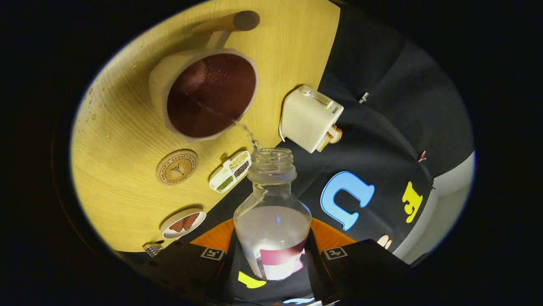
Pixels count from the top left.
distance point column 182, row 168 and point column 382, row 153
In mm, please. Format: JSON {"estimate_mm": 1063}
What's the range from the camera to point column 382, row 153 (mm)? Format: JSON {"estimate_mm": 750}
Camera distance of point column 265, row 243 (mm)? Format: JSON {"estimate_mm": 76}
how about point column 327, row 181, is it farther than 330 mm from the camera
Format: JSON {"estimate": true}
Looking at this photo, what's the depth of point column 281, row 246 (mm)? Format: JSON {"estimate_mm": 77}
